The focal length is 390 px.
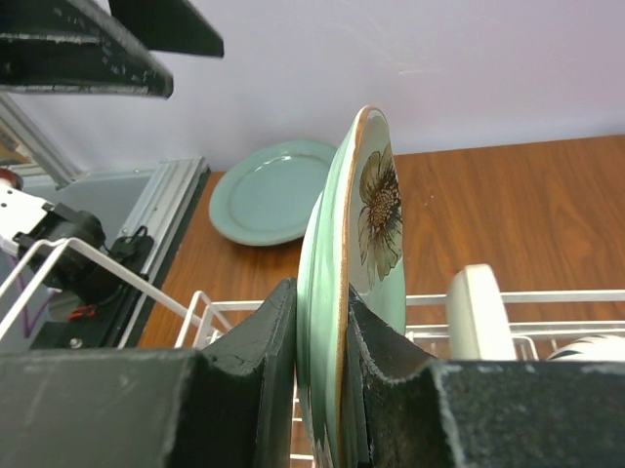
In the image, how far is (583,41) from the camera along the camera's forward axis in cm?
49.0

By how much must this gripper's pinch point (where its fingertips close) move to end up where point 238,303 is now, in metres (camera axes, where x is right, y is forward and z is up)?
(-0.077, 0.220, -0.043)

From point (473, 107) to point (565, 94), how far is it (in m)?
0.126

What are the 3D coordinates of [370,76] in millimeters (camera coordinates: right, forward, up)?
(74, 563, 241)

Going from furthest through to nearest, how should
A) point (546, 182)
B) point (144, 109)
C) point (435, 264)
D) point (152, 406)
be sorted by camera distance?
point (144, 109)
point (546, 182)
point (435, 264)
point (152, 406)

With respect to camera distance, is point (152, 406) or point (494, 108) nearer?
point (152, 406)

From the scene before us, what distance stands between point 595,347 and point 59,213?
0.535 m

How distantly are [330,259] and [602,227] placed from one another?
0.486m

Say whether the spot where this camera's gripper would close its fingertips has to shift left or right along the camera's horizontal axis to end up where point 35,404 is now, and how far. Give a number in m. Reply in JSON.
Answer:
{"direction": "left", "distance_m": 0.022}

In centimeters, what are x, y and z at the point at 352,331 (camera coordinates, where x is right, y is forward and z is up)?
(0.8, 9.3, -2.2)

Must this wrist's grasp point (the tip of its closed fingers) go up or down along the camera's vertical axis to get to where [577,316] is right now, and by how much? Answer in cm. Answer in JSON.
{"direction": "down", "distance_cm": 6.2}

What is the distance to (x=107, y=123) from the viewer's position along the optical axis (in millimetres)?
694

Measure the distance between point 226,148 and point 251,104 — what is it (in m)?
0.111

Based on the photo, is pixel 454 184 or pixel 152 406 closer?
pixel 152 406

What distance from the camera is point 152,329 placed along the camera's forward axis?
1.657 ft

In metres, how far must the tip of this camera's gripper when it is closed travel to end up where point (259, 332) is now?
0.061

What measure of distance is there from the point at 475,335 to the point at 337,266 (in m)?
0.110

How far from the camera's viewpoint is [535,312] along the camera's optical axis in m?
0.408

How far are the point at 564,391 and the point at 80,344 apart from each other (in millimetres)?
585

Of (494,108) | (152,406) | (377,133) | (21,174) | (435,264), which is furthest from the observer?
(21,174)

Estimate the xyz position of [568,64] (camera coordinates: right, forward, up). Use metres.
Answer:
(0.337, 0.514, 0.238)

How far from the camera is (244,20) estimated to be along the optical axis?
1.726 feet

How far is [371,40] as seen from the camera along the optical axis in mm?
525

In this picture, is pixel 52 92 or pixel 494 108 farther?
pixel 494 108

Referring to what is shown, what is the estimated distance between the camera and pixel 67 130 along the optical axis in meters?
0.715

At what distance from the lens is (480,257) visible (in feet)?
1.528

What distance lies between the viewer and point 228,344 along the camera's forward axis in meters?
0.083
